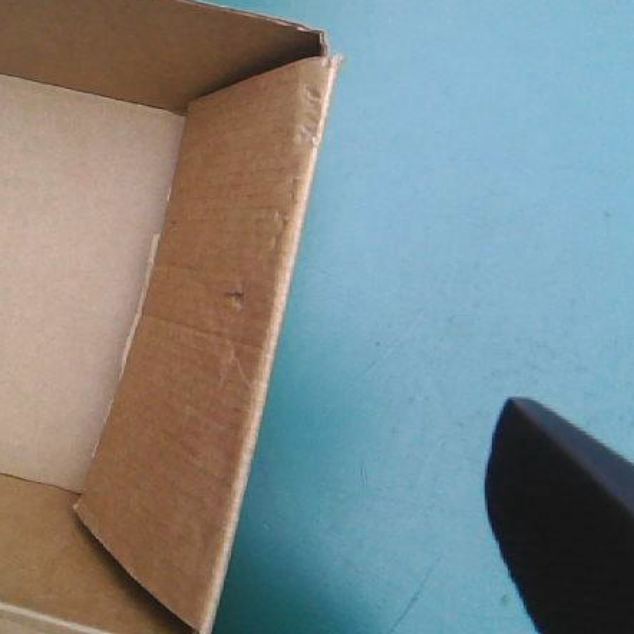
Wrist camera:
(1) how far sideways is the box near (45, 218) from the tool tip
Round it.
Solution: Estimate: 8cm to the left.
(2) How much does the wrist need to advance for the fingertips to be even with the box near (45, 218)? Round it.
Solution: That'd be 21cm.
